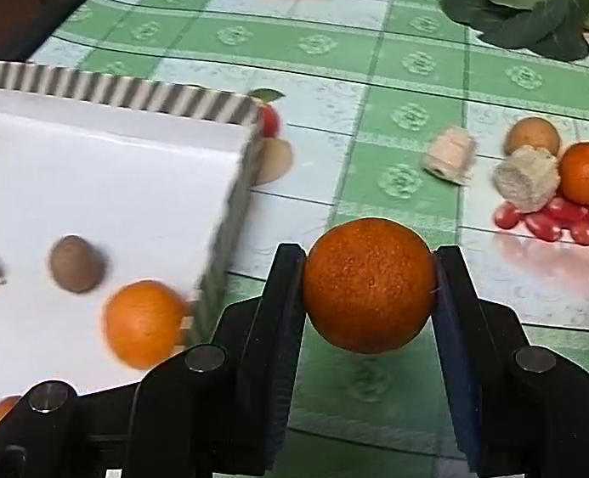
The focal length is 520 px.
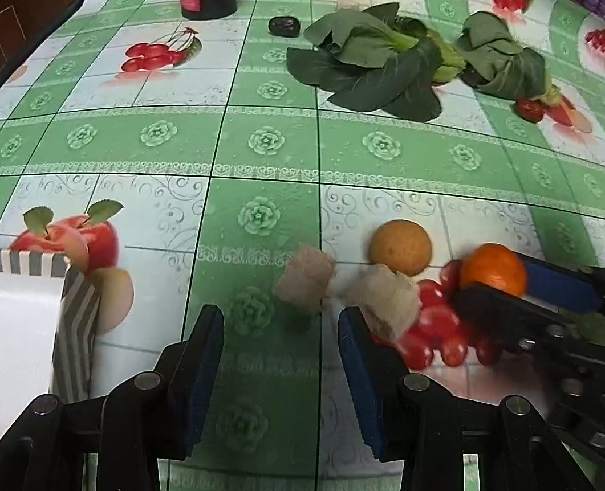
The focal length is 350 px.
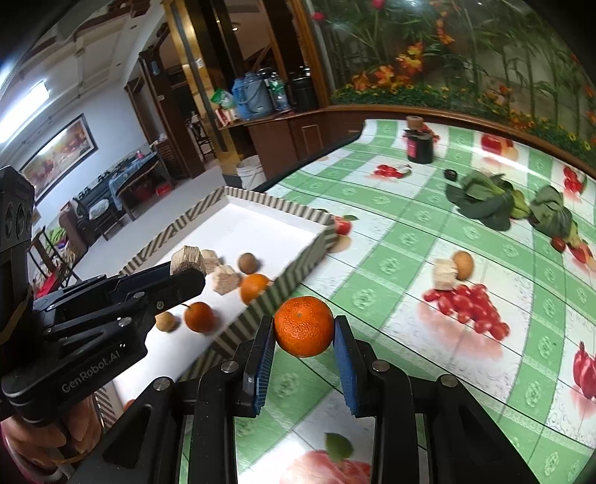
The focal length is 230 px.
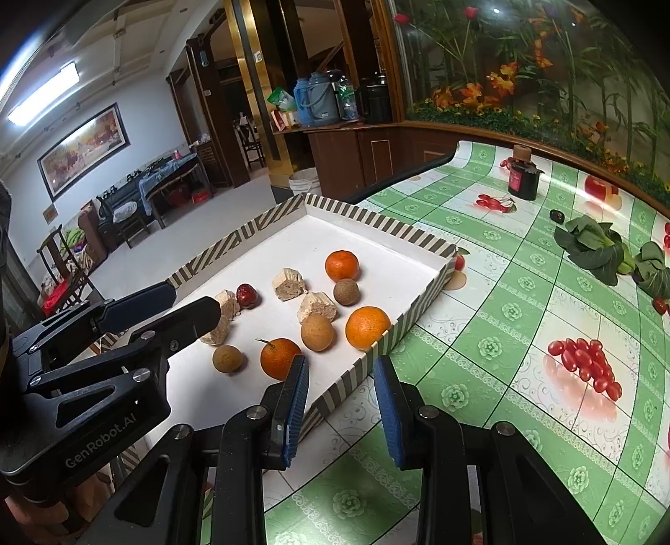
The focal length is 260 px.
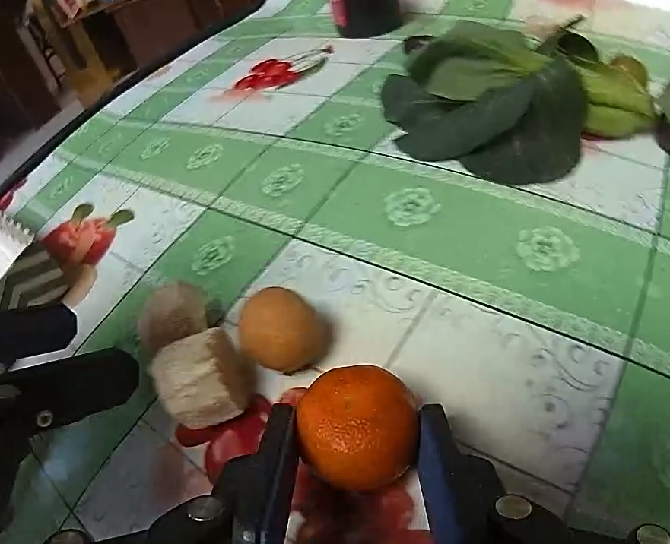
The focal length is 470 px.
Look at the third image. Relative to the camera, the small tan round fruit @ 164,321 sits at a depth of 8.4 inches.
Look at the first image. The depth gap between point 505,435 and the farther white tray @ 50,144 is 7.5 inches.
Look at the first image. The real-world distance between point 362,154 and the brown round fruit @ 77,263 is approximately 5.8 inches.
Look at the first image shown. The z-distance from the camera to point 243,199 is 9.0 inches.
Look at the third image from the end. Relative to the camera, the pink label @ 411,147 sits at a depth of 14.2 inches.
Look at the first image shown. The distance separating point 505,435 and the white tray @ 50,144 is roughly 10.4 inches.
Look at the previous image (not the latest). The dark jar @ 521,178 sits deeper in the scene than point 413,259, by 2.4 inches.
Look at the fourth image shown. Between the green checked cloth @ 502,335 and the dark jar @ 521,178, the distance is 12.5 inches.
